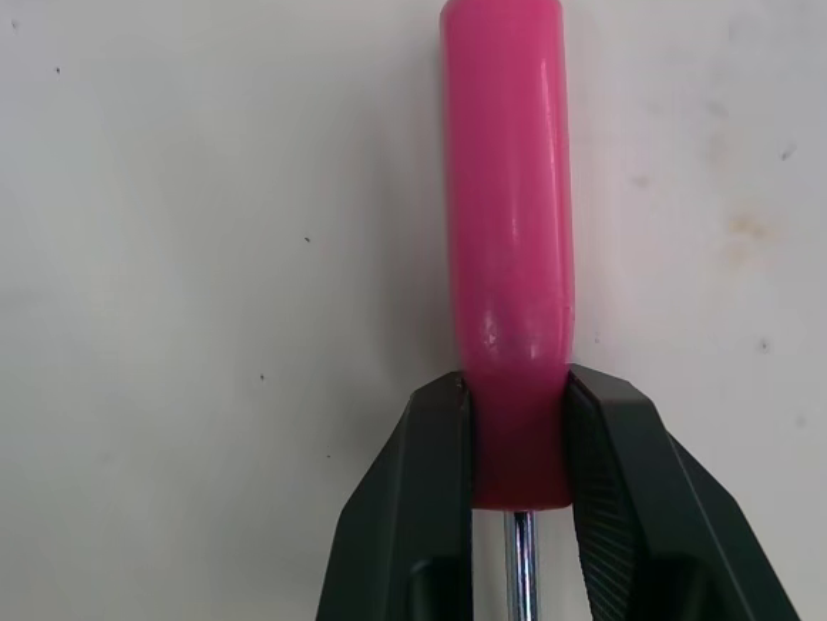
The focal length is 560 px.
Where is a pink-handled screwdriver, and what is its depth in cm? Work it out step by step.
Location: (510, 205)
Endpoints: (457, 333), (570, 328)
Size in pixels = sqrt((570 - 457)^2 + (333 - 328)^2) = 113 px
True size ≈ 1.8 cm
Depth = focal length * true size / size in pixels = 560 * 1.8 / 113 = 8.9 cm
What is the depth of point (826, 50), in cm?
10.8
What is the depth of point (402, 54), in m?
0.11
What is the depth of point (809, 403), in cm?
11.0
